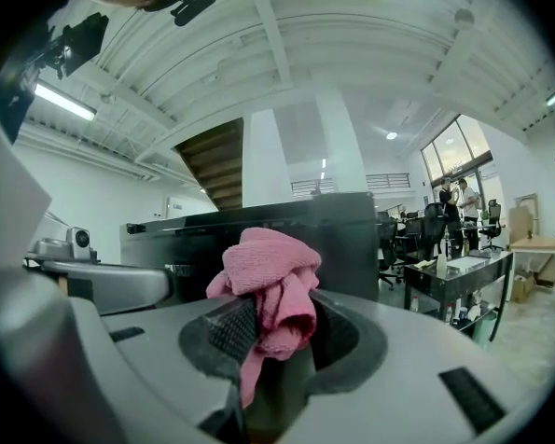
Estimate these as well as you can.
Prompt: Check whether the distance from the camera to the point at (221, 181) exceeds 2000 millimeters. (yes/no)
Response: yes

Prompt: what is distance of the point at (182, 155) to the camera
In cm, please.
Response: It's 206.0 centimeters away.

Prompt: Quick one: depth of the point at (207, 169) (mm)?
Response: Somewhere near 2404 millimeters.

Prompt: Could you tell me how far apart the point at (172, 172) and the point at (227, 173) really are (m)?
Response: approx 1.298 meters

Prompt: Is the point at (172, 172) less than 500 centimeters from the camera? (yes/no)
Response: yes

